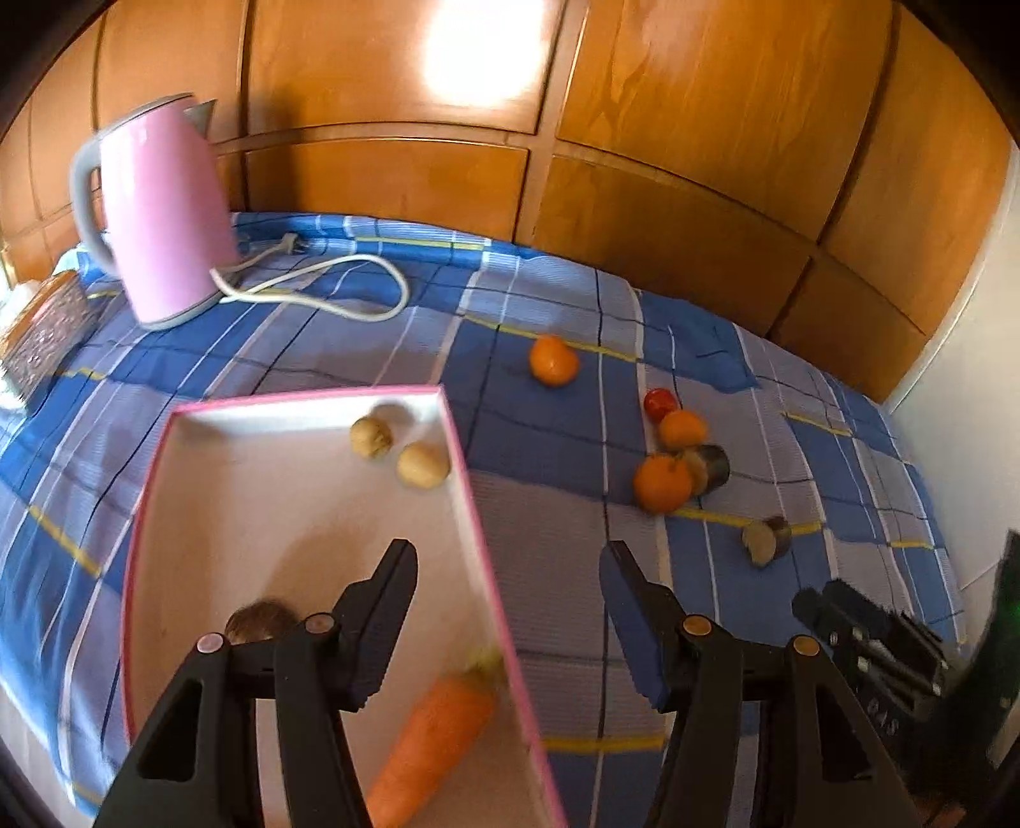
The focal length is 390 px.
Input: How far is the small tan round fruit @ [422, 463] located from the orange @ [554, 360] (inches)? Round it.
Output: 5 inches
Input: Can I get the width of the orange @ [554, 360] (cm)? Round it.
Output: 4 centimeters
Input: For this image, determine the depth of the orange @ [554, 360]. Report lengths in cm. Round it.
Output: 29 centimeters
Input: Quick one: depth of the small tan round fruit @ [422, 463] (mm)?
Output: 211 millimeters
